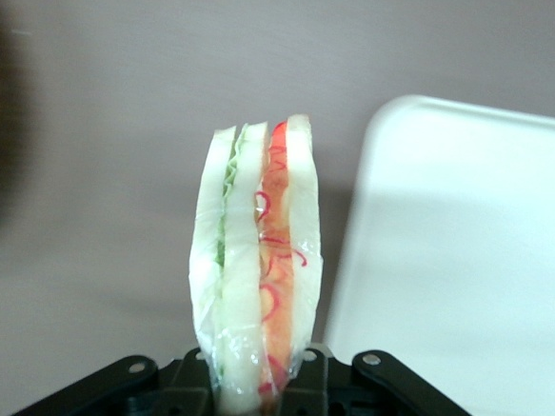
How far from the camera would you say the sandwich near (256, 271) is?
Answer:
131 mm
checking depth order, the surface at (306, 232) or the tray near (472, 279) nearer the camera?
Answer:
the surface at (306, 232)
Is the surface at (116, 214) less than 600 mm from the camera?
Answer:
yep
